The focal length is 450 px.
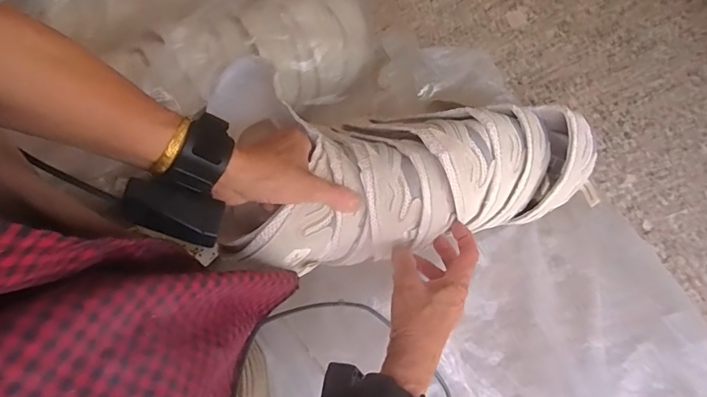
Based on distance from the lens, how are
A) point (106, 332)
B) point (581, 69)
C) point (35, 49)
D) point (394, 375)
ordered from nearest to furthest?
point (106, 332)
point (35, 49)
point (394, 375)
point (581, 69)

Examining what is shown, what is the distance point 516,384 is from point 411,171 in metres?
0.276

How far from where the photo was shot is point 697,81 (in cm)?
63.6

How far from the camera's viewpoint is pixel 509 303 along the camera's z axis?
0.538m

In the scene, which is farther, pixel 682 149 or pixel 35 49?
pixel 682 149

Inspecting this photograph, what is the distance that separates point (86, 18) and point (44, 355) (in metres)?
0.462

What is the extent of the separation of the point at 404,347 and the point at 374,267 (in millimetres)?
160

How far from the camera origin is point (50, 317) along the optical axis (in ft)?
0.691

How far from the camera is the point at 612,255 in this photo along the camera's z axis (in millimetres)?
544

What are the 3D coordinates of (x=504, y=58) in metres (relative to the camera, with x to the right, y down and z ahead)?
(0.219, -0.204, 0.659)

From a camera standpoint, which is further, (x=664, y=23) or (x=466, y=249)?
(x=664, y=23)

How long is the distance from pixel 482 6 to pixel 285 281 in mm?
526

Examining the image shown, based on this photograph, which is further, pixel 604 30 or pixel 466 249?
pixel 604 30

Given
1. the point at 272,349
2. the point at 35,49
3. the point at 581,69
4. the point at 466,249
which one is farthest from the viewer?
the point at 581,69

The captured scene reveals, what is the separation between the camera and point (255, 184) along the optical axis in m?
0.370

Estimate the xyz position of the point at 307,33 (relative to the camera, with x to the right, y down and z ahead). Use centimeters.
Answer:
(-5.0, -18.0, 49.4)

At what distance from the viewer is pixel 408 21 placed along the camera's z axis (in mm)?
682

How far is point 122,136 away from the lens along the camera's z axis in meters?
0.313

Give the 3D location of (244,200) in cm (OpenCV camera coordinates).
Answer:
(-9.4, 0.1, 39.0)

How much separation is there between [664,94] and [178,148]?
25.36 inches

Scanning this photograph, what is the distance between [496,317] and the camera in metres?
0.537

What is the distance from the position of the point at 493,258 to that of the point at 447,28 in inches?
13.83

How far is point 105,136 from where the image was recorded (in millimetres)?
308
